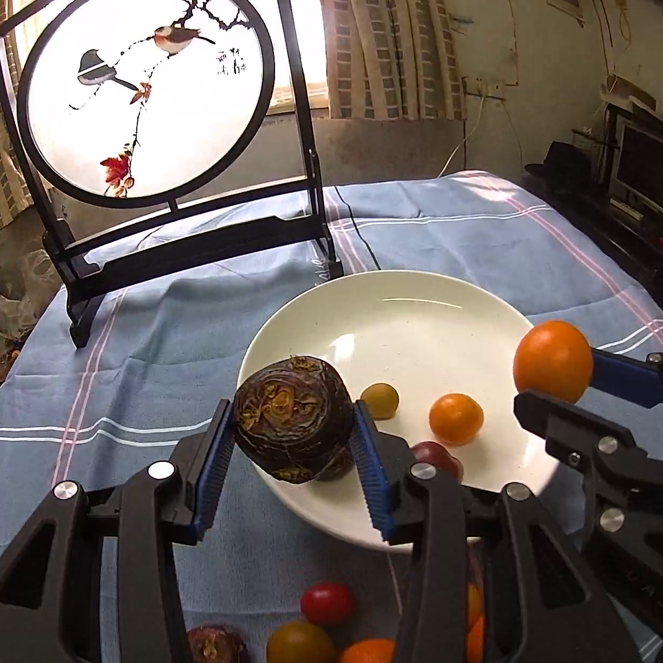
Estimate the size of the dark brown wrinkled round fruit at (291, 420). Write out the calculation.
True size ~ 4.2 cm
Endpoints: (233, 422), (354, 418)
Apparent size = sqrt((354 - 233)**2 + (422 - 418)**2) = 121 px
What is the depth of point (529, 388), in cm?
9.9
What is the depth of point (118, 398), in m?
0.269
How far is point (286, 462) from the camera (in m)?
0.100
